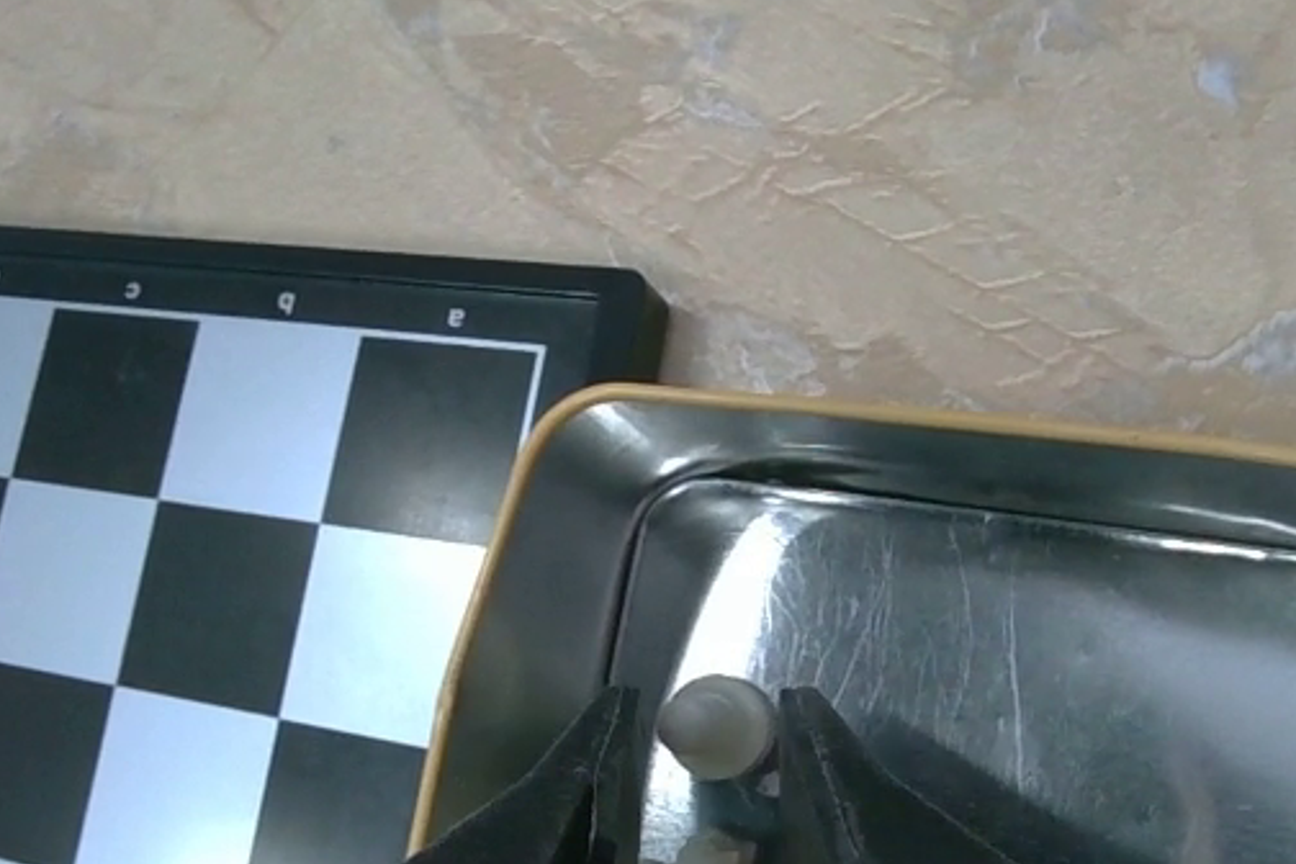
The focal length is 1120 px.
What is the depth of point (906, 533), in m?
0.169
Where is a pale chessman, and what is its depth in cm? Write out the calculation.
Location: (721, 713)
Endpoints: (680, 687), (758, 765)
Apparent span = √((758 − 680)² + (765 − 687)²) = 110 px
Real span ≈ 1.7 cm
Depth = focal length × real span / apparent span = 1120 × 1.7 / 110 = 17.3 cm
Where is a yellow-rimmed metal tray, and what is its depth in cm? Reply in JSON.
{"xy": [1153, 628], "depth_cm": 15.9}
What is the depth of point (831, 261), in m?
0.182
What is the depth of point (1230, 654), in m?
0.156
